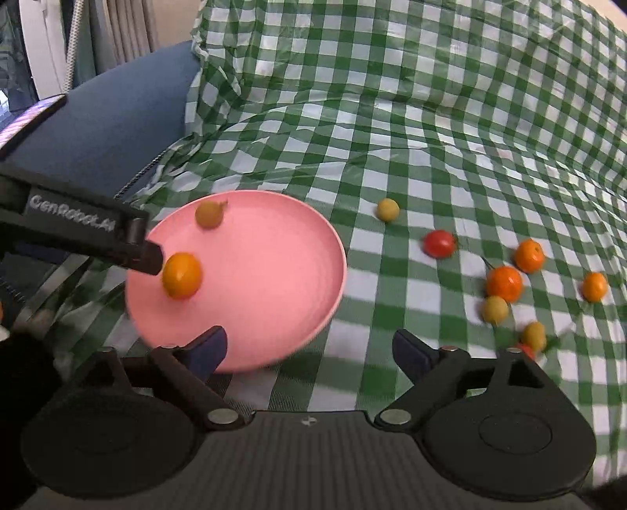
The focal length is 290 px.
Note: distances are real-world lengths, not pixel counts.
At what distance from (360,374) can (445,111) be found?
52.4 cm

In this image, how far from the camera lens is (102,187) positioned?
10.89 inches

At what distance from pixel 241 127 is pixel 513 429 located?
52.1 centimetres

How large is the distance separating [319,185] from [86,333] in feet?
1.034

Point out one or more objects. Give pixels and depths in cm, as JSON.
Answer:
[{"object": "dark blue cushion", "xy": [117, 118], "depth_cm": 27.2}]

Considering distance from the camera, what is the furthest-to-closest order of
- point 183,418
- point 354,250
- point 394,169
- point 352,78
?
point 352,78
point 394,169
point 354,250
point 183,418

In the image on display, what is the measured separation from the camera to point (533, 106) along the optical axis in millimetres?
411

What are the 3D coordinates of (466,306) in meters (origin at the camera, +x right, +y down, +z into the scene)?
(0.152, 0.043, 0.254)

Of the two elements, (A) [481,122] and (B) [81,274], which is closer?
(B) [81,274]

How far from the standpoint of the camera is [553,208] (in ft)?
1.172

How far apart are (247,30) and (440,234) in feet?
1.674

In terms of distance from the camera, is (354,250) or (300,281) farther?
(354,250)

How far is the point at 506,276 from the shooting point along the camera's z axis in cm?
24.1

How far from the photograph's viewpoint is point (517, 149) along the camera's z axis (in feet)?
1.482

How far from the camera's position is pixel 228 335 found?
0.755 ft

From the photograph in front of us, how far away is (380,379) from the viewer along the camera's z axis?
0.213 meters

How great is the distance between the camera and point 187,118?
0.378 m

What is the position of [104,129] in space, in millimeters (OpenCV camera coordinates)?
(-244, -158, 258)
